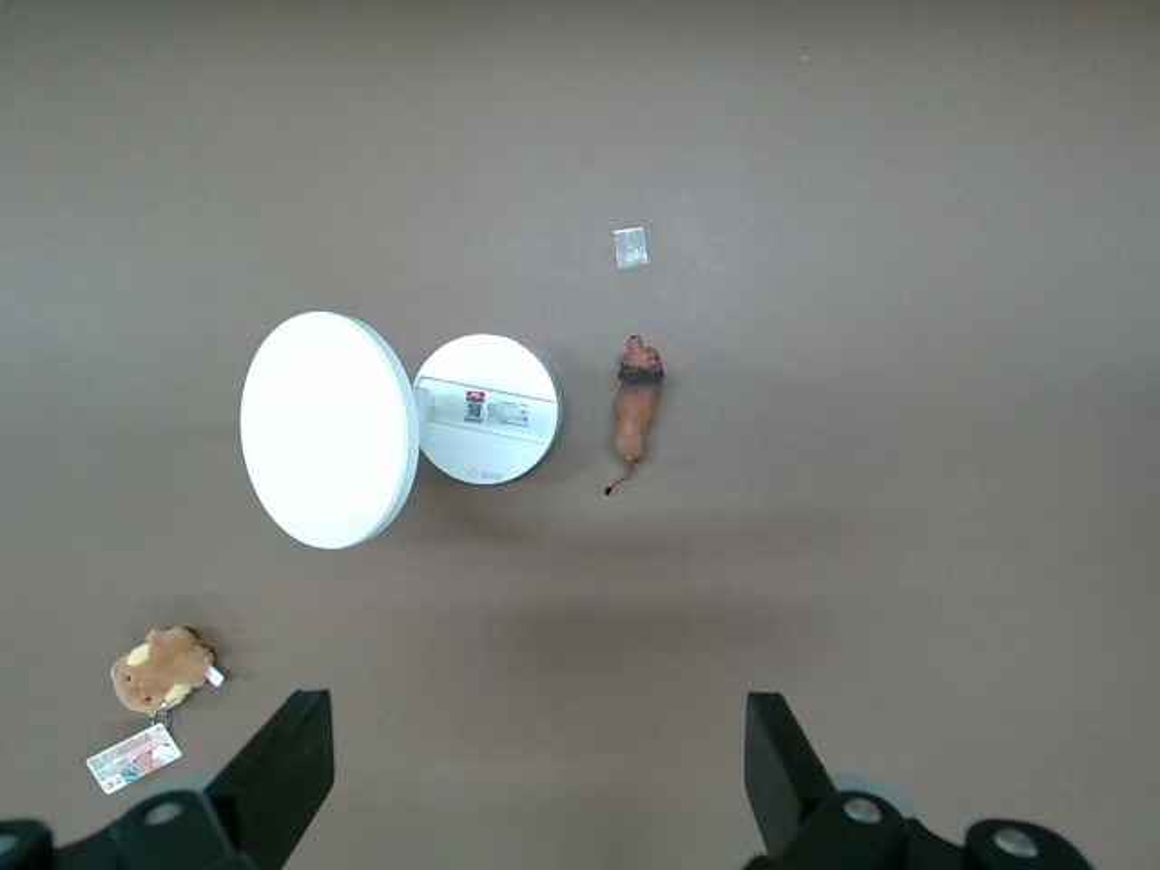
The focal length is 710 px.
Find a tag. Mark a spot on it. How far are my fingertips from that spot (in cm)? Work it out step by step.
Where the fingertips would meet: at (541, 708), depth: about 16.4 cm
Tag: at (127, 762), depth: about 62.8 cm
Forward = object depth - fingertip depth = 62.8 - 16.4 = 46.4 cm
Right of the fingertips: about -40.3 cm
Down from the fingertips: about 22.6 cm
Straight-line distance = sqrt(forward^2 + right^2 + down^2) = sqrt(46.4^2 + (-40.3)^2 + 22.6^2) = 65.5 cm
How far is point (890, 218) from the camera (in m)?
0.54
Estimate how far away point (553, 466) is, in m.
0.58
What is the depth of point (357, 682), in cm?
61.1
